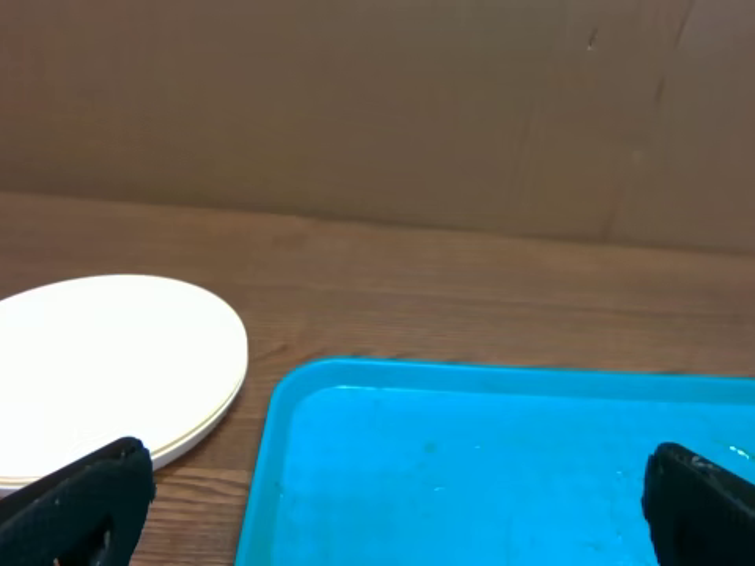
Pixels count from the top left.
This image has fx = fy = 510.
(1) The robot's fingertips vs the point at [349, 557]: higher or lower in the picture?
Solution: higher
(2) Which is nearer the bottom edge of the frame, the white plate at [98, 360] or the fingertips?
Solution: the fingertips
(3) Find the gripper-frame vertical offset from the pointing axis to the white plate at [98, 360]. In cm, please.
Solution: down: 12.4 centimeters
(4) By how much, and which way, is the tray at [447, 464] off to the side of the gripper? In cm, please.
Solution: right: 3.0 centimeters
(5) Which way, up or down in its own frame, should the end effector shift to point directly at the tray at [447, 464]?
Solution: down
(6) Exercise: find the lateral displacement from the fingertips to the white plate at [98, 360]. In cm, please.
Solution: left: 20.2 centimeters
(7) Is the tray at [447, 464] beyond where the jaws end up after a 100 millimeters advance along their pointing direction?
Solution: yes
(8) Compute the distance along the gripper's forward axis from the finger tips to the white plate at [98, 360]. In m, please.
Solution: around 0.213 meters
